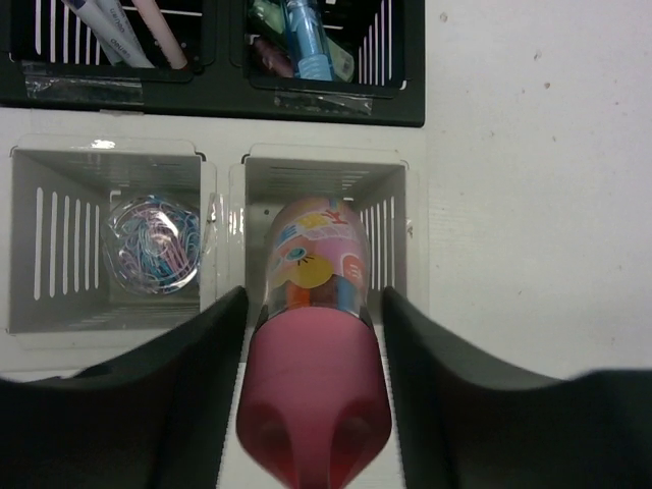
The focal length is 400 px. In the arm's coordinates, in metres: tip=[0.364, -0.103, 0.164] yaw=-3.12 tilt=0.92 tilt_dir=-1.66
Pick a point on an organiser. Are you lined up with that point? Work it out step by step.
Organiser: pixel (55, 66)
Spot straight below the gripper: (310, 313)
Error right in the picture ≈ -0.103 m
Error up in the picture ≈ 0.098 m
Picture right, in the arm's axes = (cos(yaw), sin(yaw)) = (cos(-3.12), sin(-3.12)) = (-1.000, -0.022)
Picture up, in the arm's axes = (-sin(yaw), cos(yaw)) = (0.022, -1.000)
Move = error right × picture right + error up × picture up = -0.103 × (-1.000, -0.022) + 0.098 × (0.022, -1.000) = (0.105, -0.096) m
Goal = tip + move = (0.364, -0.103) + (0.105, -0.096) = (0.469, -0.199) m
Distance to move = √(0.105² + (-0.096)²) = 0.142 m
Lined up (within 0.02 m)? 0.142 ≥ 0.02, so no
